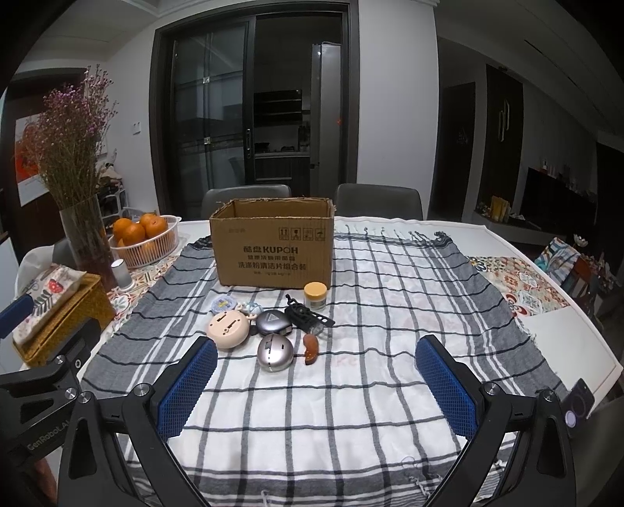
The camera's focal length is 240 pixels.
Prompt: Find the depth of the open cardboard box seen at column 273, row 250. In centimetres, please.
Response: 43.6 cm

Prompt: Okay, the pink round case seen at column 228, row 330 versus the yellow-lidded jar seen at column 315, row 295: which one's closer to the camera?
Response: the pink round case

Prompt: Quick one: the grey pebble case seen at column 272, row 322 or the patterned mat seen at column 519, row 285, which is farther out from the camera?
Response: the patterned mat

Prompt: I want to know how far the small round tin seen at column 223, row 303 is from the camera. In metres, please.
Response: 0.415 m

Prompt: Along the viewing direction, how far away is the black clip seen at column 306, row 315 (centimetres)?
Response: 38.0 cm

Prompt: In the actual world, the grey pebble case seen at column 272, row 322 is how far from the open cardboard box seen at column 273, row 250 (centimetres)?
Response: 13.7 cm

